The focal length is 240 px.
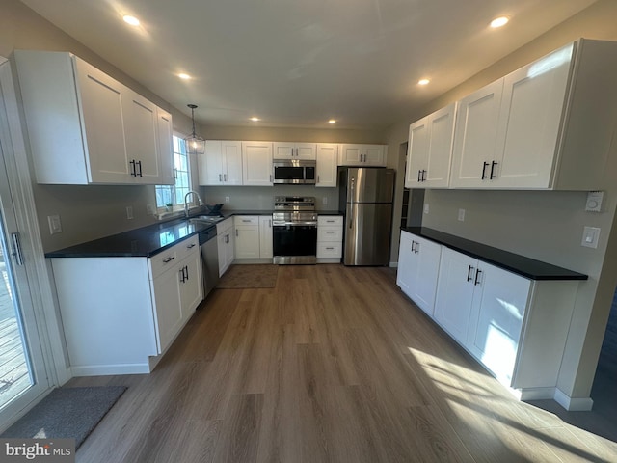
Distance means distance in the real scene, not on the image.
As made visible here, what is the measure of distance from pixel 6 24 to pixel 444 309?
3.82 metres

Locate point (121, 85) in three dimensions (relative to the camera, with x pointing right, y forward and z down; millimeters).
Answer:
(-1497, 1943, -1172)

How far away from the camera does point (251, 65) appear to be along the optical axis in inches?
90.8

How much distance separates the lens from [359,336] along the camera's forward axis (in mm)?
2369

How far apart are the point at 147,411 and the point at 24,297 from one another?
1.08 m

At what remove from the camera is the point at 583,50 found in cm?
132

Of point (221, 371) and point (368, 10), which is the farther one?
point (221, 371)

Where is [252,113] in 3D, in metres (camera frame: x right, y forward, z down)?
(-0.89, 3.81, -1.86)

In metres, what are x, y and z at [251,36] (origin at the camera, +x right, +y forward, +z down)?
(-0.44, 1.86, -1.50)

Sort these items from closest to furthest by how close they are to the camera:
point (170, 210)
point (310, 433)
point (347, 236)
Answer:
point (310, 433) < point (170, 210) < point (347, 236)

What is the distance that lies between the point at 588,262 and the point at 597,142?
28.5 inches

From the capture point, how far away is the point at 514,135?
66.6 inches

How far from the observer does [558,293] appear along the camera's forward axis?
1558 millimetres

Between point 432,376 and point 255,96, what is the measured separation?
11.5 ft

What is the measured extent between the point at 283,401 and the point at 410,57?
9.64 ft

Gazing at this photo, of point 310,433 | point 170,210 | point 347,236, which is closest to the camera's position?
point 310,433

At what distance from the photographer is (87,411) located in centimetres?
154

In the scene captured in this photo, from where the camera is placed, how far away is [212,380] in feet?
5.96

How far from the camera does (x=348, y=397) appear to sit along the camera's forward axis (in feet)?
5.50

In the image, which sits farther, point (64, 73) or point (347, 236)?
point (347, 236)

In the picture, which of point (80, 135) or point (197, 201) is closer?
point (80, 135)

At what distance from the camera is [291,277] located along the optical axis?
389 cm

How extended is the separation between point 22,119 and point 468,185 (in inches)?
129
